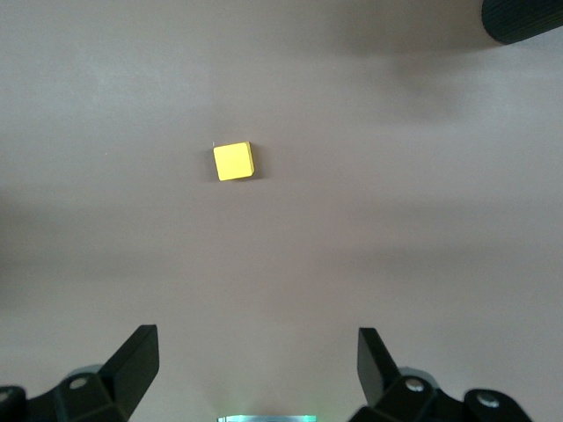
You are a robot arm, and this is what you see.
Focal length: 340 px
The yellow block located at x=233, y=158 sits 49cm from the camera.
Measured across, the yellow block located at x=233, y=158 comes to 5cm.
